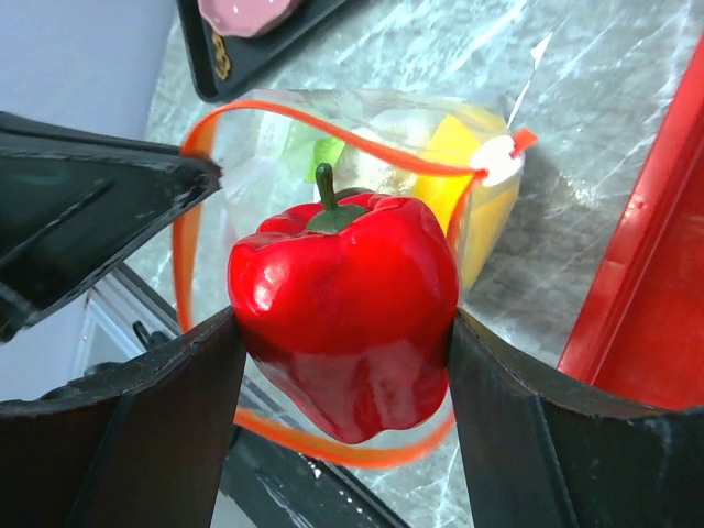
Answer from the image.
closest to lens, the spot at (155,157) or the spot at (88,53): the spot at (155,157)
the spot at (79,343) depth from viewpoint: 734mm
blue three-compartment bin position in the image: can't see any blue three-compartment bin
